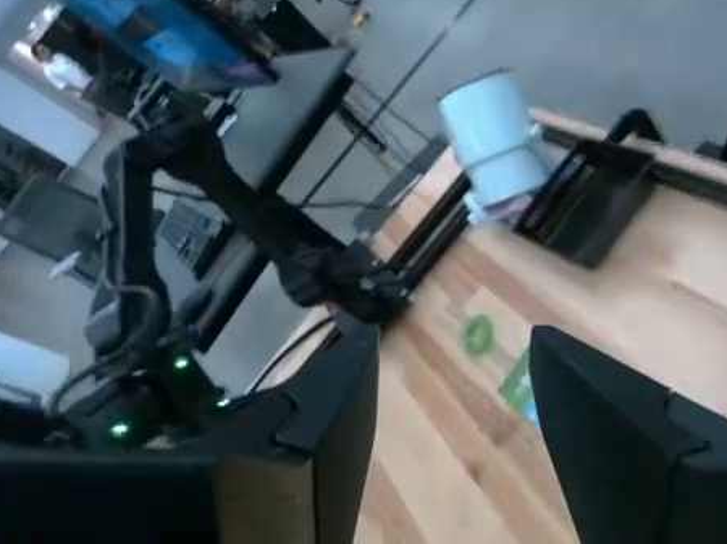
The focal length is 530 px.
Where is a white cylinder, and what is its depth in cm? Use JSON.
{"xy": [493, 131], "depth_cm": 64.0}
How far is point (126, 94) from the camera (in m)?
3.719
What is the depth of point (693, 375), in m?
0.493
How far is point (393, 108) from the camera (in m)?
3.007
